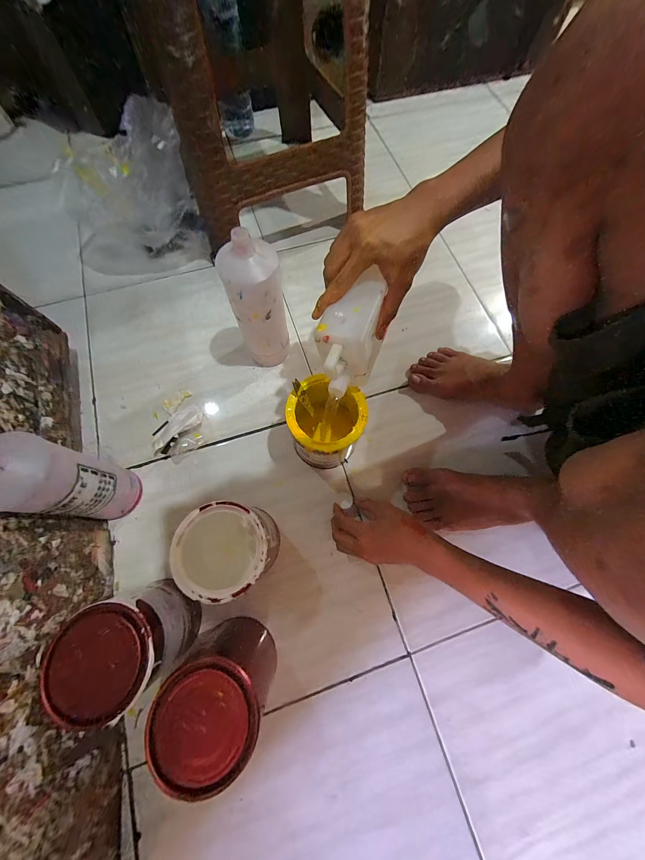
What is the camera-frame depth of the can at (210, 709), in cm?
34.8
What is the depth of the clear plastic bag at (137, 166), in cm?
54.5
